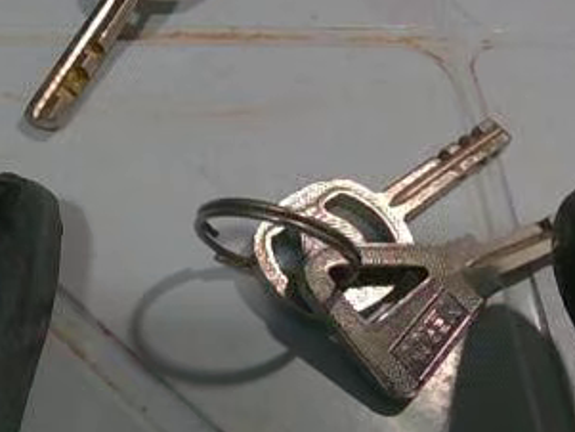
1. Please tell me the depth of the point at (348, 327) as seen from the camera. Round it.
10 cm
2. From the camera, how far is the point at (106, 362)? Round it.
10 cm
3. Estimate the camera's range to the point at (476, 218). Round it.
12 cm
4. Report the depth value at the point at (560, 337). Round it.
11 cm
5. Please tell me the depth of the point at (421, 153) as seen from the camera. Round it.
13 cm
